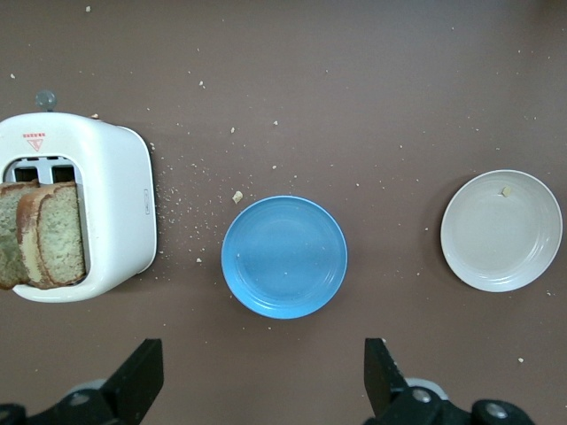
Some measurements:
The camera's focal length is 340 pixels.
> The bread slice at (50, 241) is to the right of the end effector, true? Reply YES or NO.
NO
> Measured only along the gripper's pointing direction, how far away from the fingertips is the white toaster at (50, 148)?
228 millimetres in the pointing direction.
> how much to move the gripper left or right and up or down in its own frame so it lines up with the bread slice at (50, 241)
Shift 228 millimetres to the left and 21 millimetres up.
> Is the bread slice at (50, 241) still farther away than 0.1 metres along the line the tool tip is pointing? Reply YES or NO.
YES
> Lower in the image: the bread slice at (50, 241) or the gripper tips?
The gripper tips are lower in the image.
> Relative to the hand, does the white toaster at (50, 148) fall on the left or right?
Looks like left.
